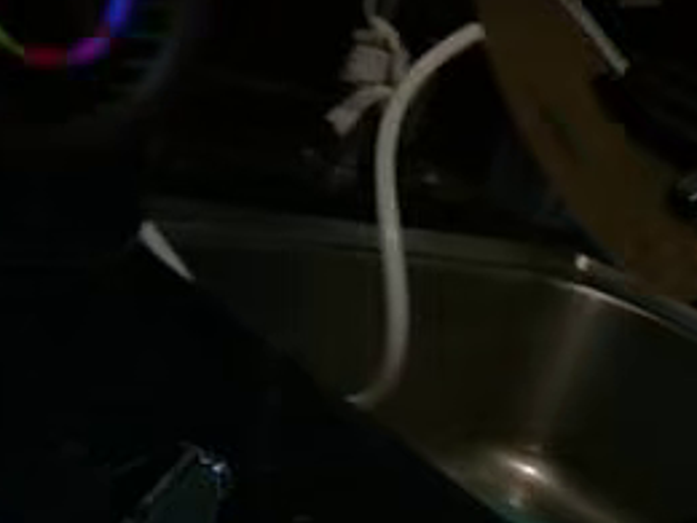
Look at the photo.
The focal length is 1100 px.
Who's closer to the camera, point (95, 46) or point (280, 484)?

point (280, 484)

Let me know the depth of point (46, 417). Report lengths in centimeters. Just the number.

31.6

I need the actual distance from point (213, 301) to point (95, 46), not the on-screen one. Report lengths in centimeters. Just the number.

11.2

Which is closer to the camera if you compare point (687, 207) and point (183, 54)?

point (687, 207)

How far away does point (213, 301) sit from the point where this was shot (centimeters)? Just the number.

46.3

